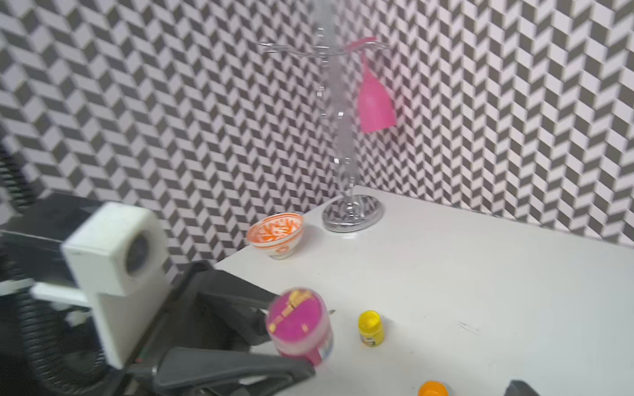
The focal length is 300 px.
The z-distance from the camera to the jar at pixel x=300, y=324 is 6.3in.
The distance separating pixel x=537, y=265 and the jar at pixel x=300, y=324 is roughly 18.8in.
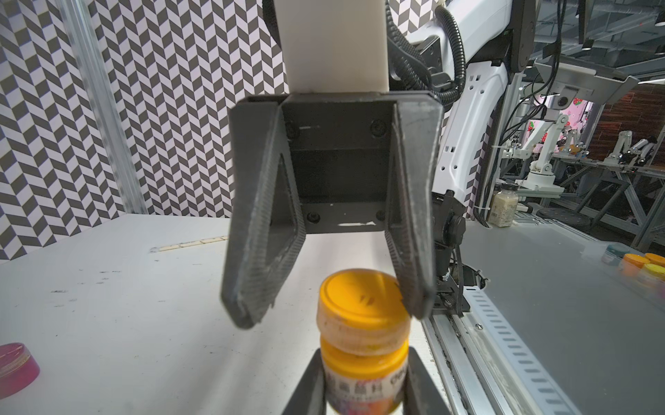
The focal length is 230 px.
The z-distance from the camera to the paint jar at pixel x=364, y=381 is 2.8in.
The distance separating pixel x=603, y=283 and the paint jar at pixel x=364, y=381 is roughly 23.8in.
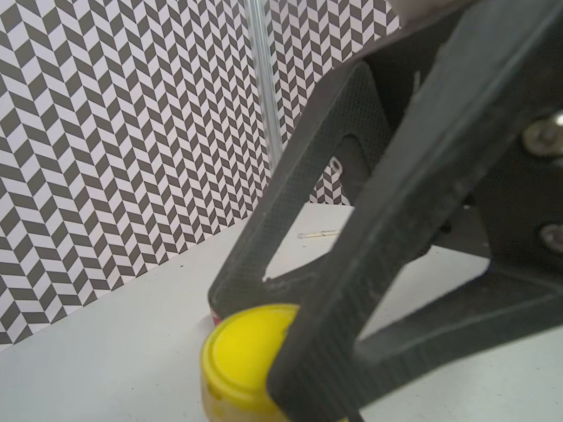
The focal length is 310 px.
The z-distance from the camera to pixel x=525, y=68 is 2.0in.
The distance separating the yellow lid at pixel x=244, y=354 and pixel x=39, y=326 is roughly 21.5in.
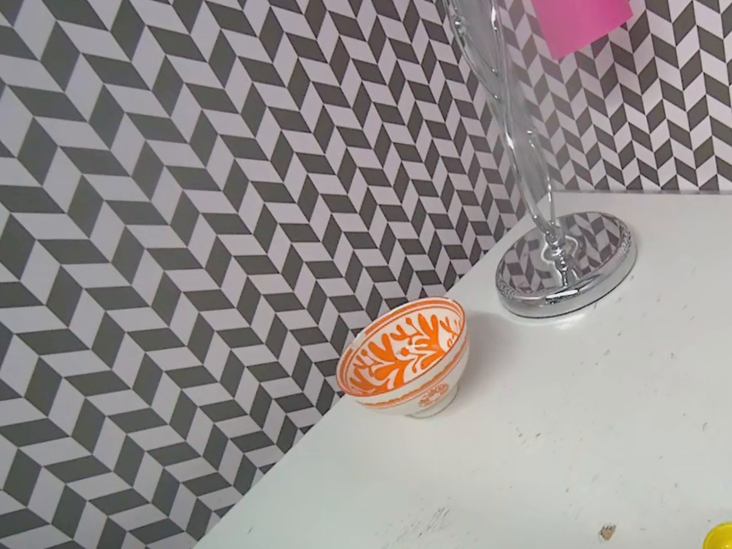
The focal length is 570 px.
The z-distance from the camera to pixel x=168, y=547 is 21.1in.
The distance separating pixel x=705, y=144 and pixel x=724, y=297 is roughly 7.8in.
